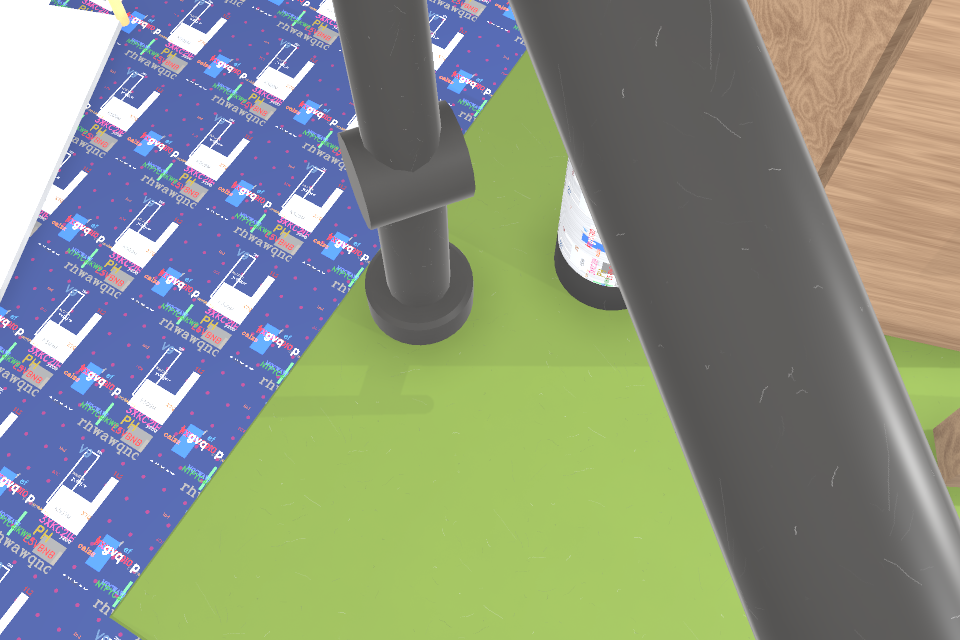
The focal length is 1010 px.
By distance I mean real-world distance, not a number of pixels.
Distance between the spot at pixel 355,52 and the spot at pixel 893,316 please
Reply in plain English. Roughly 45.7 centimeters in a straight line.
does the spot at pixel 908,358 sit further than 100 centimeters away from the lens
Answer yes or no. No.
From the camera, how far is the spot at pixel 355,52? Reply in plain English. Depth: 52.2 centimeters.
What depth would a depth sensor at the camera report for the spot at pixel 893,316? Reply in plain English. Roughly 75.2 centimeters from the viewpoint.
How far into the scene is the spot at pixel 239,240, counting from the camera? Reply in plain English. It's about 151.9 centimeters away.
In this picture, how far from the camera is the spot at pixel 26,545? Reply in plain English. Close to 132.3 centimeters.
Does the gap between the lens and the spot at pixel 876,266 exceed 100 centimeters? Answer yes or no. No.
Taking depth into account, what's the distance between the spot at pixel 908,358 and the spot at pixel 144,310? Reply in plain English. Estimated: 107.0 centimeters.
